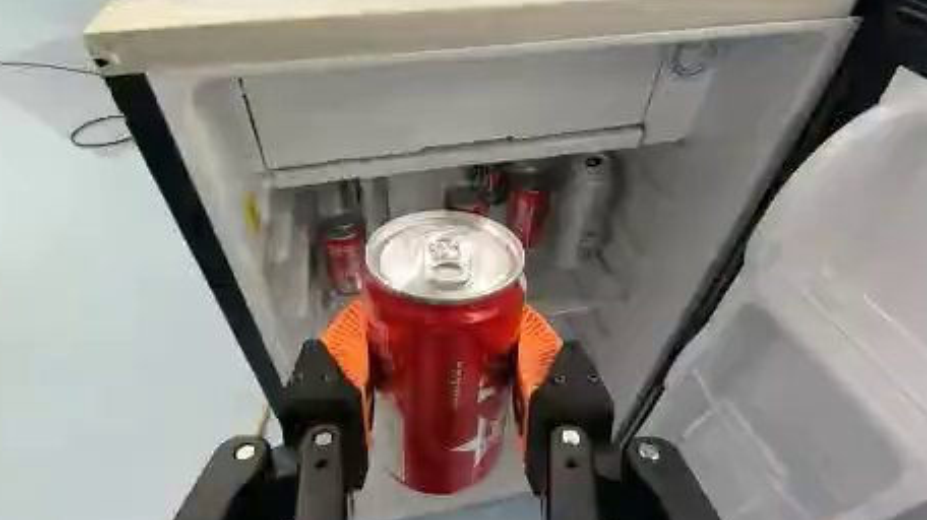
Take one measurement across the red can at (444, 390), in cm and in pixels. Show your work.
Physical span ~ 11.9 cm
Opposite edges: (444, 212), (444, 492)
Span in the image = 492 - 212 = 280 px
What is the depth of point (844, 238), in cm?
31.6
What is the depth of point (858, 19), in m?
0.298
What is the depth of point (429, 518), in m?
0.787
